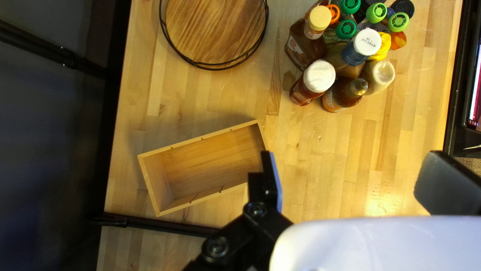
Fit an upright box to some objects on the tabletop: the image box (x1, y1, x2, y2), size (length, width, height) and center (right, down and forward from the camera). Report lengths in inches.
sauce bottle: [324, 28, 382, 79], [2.5, 2.1, 8.2], [7.5, -5.4, 20.1] in
sauce bottle: [289, 59, 336, 106], [2.7, 2.0, 5.9], [5.4, -3.8, 21.3] in

